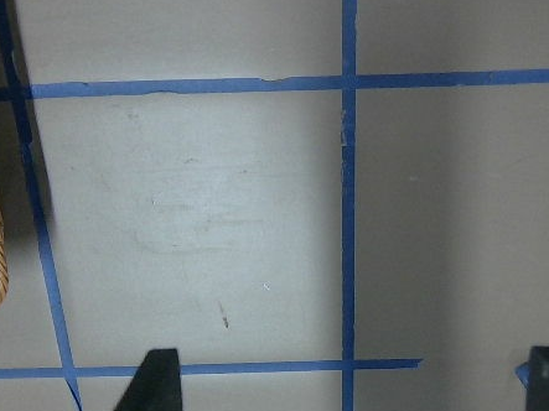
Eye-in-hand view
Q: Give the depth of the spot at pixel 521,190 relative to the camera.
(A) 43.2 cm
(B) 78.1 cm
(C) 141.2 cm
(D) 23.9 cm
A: (A)
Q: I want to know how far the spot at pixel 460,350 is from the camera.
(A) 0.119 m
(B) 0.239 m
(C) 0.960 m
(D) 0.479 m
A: (D)
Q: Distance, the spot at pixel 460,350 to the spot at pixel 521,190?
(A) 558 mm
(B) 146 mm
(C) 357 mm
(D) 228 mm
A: (B)
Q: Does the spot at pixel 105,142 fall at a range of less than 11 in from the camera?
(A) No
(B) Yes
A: (A)
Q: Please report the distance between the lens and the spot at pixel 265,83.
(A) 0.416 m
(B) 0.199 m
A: (A)
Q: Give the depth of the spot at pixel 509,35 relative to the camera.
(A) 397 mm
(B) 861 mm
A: (A)
